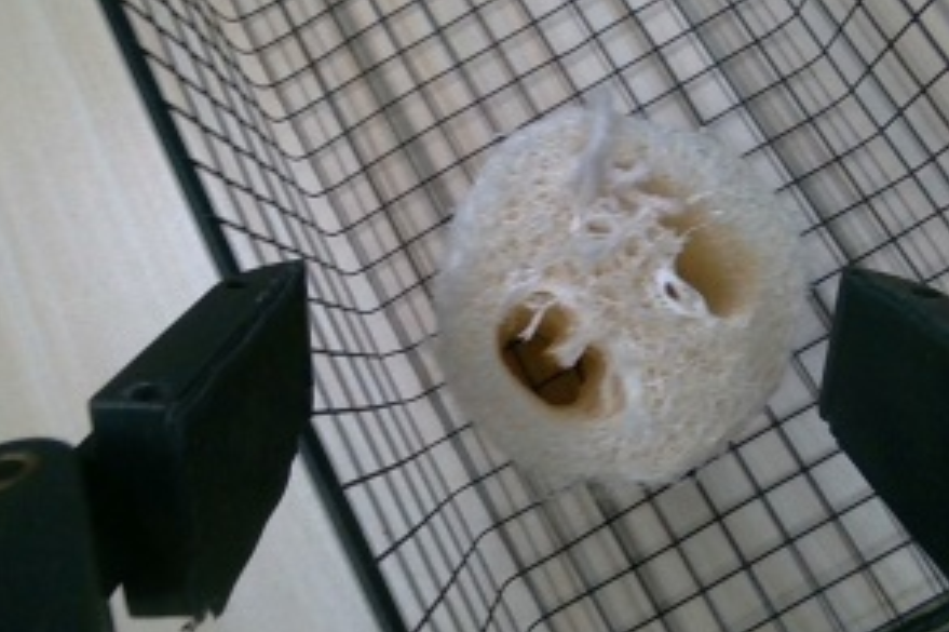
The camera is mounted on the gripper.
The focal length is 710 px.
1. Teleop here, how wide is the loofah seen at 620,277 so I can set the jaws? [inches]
2.3 in
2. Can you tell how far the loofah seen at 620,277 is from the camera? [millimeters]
113 mm
